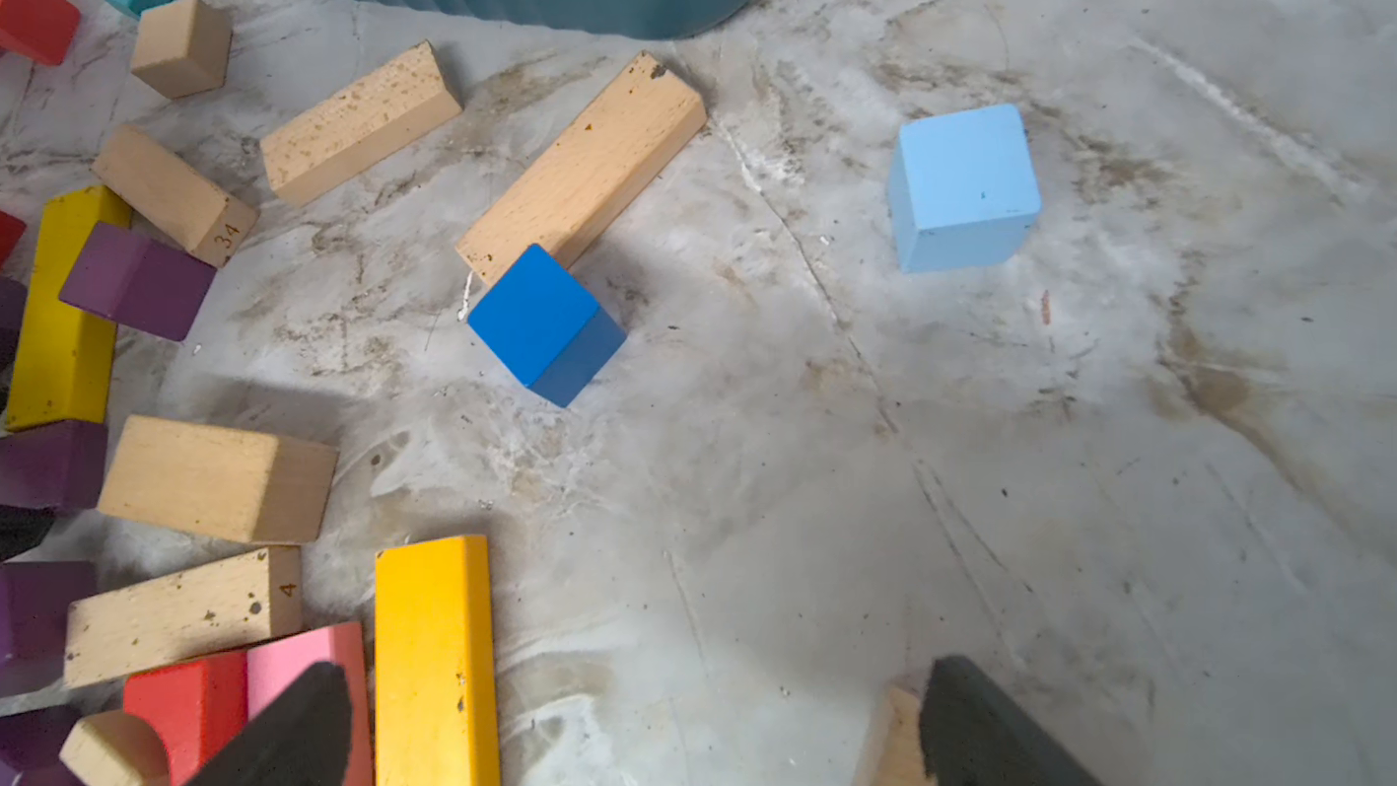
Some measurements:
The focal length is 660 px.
Actual length of the plain wooden block located at 400,102, please.
Options: 0.155 m | 0.074 m
0.074 m
Let me know whether the blue cube located at 538,319 exceeds 0.062 m in width.
Options: No | Yes
No
Roughly how far is the blue cube located at 538,319 from the plain wooden block located at 400,102 in the actual scene?
Options: 0.232 m | 0.109 m
0.109 m
